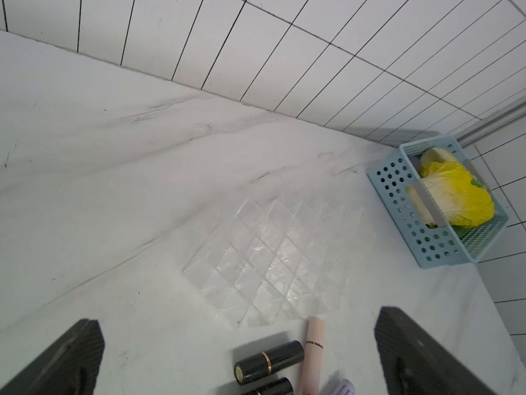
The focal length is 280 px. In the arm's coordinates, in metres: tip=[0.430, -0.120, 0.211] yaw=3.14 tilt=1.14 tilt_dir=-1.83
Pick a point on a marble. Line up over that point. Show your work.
Marble: at (31, 177)
Spot straight below the gripper: (115, 354)
Error right in the image: about -0.106 m
Error up in the image: about 0.132 m
Image right, in the arm's axes = (cos(yaw), sin(yaw)) = (cos(3.14), sin(3.14)) = (-1.000, 0.002)
Image up, in the arm's axes = (-sin(yaw), cos(yaw)) = (-0.002, -1.000)
Move = error right * image right + error up * image up = -0.106 * (-1.000, 0.002) + 0.132 * (-0.002, -1.000) = (0.106, -0.132) m
Target = tip + move = (0.430, -0.120) + (0.106, -0.132) = (0.536, -0.252) m
Distance to move = sqrt(0.106^2 + (-0.132)^2) = 0.169 m
Lined up to begin with (within 0.02 m)? 0.169 >= 0.02, so no
